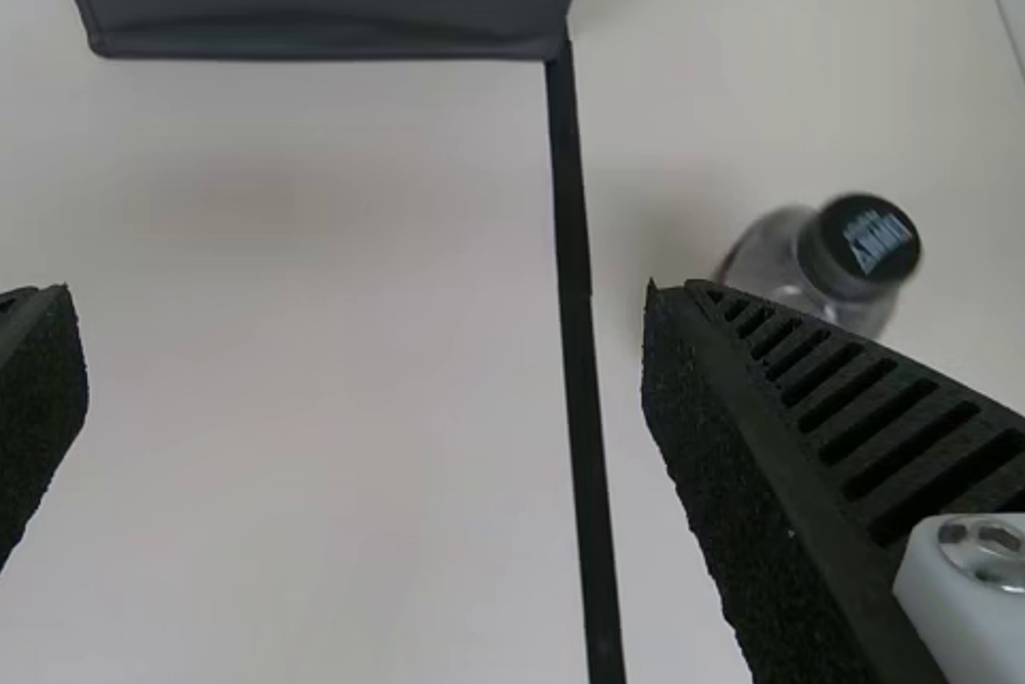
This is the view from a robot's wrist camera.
(1) What's the grasp width for the round black cap at column 859, row 248, in cm? Leave out the unit.
Solution: 4.3
(2) From this vantage point, how far off is the round black cap at column 859, row 248, in cm? Leave out the unit.
Solution: 30.3
